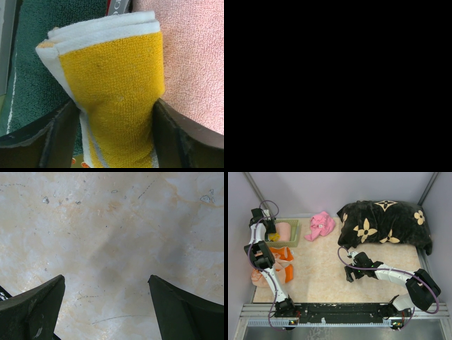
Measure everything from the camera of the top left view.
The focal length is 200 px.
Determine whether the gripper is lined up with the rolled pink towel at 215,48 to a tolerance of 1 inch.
No.
